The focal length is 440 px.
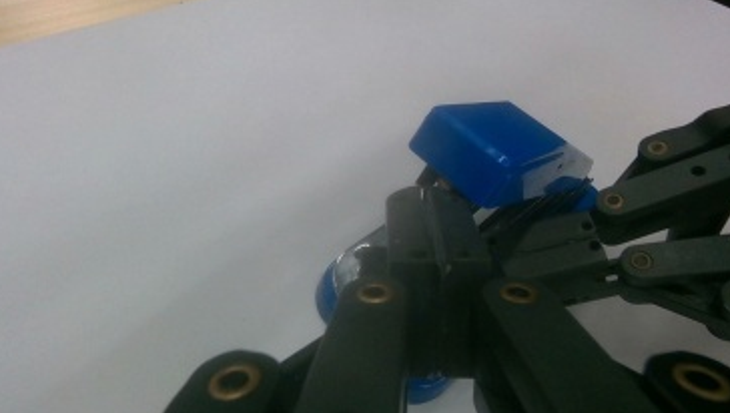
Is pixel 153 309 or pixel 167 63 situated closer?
pixel 153 309

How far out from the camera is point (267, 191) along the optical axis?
0.190 metres

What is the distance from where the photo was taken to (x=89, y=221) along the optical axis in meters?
0.171

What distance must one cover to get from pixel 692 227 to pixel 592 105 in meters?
0.152

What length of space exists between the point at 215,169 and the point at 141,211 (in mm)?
35

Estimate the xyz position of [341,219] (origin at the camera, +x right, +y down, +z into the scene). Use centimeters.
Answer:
(-1.0, 0.5, 18.6)

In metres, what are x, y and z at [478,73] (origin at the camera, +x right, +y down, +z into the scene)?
(0.070, -0.083, 0.265)

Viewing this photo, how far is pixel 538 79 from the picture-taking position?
0.884 feet

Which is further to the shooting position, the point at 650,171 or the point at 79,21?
the point at 79,21

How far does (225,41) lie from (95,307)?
16.6cm

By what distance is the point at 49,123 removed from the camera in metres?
0.199

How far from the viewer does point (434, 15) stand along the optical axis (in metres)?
0.303

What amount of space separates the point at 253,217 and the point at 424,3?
22.0 centimetres

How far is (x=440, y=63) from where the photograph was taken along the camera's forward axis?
0.266 m

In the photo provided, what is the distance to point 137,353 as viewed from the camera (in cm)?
14.4

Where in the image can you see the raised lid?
(492,147)

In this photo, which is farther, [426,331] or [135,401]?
[135,401]

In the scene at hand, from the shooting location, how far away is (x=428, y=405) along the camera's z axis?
0.143 metres
